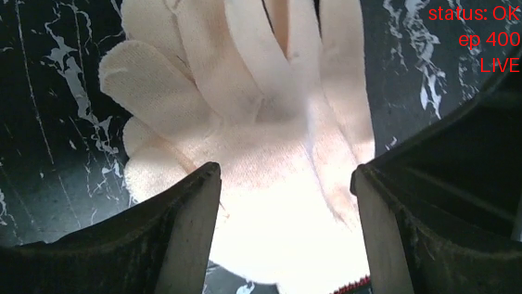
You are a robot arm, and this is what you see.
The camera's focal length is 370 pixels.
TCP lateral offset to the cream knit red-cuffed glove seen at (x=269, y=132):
1.0 cm left
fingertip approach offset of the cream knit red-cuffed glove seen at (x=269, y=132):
3.4 cm
